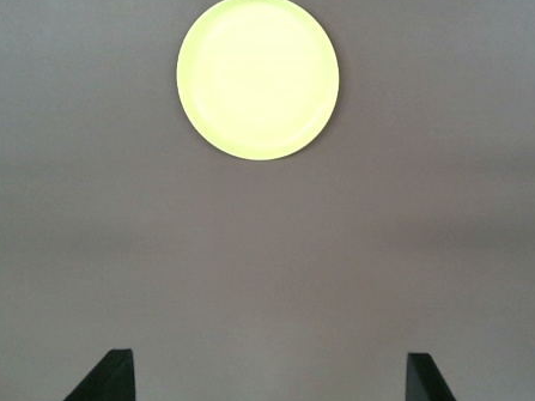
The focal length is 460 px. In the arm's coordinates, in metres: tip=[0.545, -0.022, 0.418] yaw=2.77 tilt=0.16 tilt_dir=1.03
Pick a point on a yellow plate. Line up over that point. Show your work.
Yellow plate: pixel (259, 77)
Going straight down, the gripper lands at: (302, 153)
Gap right in the image ≈ -0.050 m
Gap up in the image ≈ 0.091 m
Image right, in the arm's axes = (cos(yaw), sin(yaw)) = (cos(2.77), sin(2.77)) = (-0.932, 0.363)
Image up, in the arm's axes = (-sin(yaw), cos(yaw)) = (-0.363, -0.932)
Move = gap right × image right + gap up × image up = -0.050 × (-0.932, 0.363) + 0.091 × (-0.363, -0.932) = (0.014, -0.103) m
Goal = tip + move = (0.545, -0.022) + (0.014, -0.103) = (0.559, -0.125) m
Length of the move = √(0.014² + (-0.103)²) = 0.104 m
Lined up before the move (within 0.02 m)? 0.104 ≥ 0.02, so no
